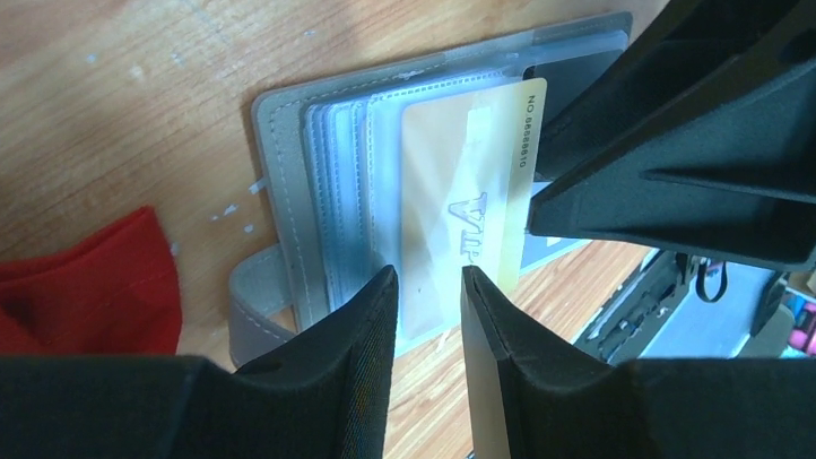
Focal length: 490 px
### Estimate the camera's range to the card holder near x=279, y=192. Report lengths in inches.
4.8 inches

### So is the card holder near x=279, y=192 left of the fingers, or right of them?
left

